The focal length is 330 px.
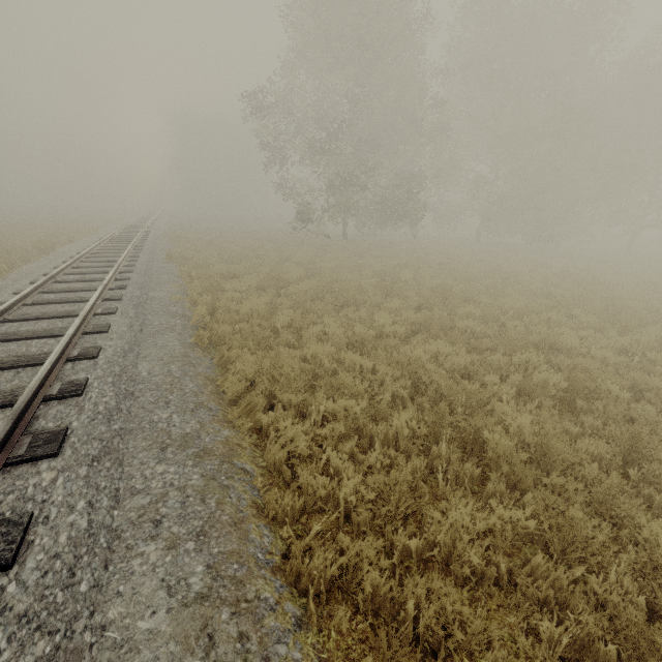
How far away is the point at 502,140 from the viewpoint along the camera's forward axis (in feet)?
84.6

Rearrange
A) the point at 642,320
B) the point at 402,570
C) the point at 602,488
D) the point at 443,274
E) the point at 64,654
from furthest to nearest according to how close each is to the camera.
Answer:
the point at 443,274
the point at 642,320
the point at 602,488
the point at 402,570
the point at 64,654

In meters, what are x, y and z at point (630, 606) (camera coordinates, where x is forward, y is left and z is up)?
(2.60, -2.35, -2.16)

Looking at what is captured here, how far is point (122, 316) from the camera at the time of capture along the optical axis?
7.45 m

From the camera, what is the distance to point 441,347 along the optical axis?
695cm

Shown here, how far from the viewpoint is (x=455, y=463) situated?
414cm

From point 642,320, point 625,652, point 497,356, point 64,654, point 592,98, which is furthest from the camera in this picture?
point 592,98

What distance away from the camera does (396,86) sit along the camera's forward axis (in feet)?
73.4

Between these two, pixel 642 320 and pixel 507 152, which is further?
pixel 507 152

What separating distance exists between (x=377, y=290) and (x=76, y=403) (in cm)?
923

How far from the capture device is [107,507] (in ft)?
9.83

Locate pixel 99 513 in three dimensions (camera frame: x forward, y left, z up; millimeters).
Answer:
(2904, 2028, -1602)

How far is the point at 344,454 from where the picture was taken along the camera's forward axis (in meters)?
4.23

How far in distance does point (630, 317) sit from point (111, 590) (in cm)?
1270

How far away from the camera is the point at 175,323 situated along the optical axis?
762 centimetres

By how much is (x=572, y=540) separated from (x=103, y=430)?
16.6ft

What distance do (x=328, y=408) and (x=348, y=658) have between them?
2.73 meters

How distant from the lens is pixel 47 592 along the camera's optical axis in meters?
2.26

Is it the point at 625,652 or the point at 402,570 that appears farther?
the point at 402,570
